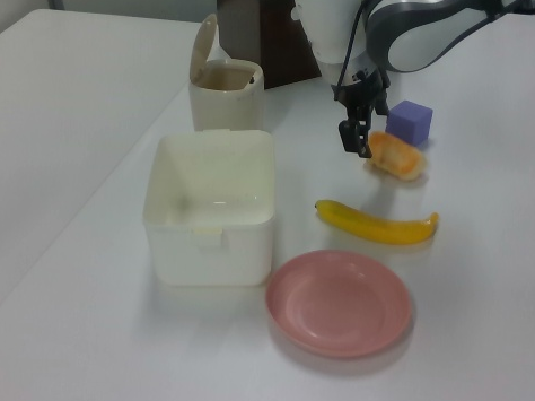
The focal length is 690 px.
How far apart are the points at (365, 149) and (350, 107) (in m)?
0.09
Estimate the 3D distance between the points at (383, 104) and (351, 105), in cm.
12.2
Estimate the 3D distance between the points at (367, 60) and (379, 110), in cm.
20.0
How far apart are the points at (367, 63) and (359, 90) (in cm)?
5.1
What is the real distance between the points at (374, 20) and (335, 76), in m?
0.14
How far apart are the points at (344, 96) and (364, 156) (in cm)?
12.6
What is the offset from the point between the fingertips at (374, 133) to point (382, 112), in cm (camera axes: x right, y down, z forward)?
1.7, -3.7, 1.4
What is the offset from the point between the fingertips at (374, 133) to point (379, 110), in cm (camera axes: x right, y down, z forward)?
1.2, -4.1, 1.2
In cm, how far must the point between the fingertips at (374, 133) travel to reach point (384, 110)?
4.5
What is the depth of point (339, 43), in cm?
95.1
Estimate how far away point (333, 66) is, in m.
0.98
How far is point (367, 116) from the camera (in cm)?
107.9
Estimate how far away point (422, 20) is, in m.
0.83
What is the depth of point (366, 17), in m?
0.90
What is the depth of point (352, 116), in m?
1.06
